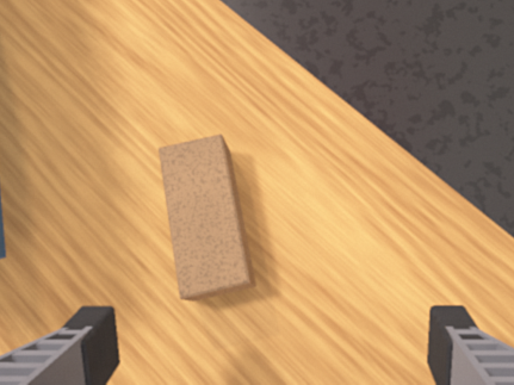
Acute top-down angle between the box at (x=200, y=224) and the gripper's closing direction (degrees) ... 77
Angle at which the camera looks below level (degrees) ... 73
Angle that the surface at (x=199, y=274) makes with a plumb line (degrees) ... 90
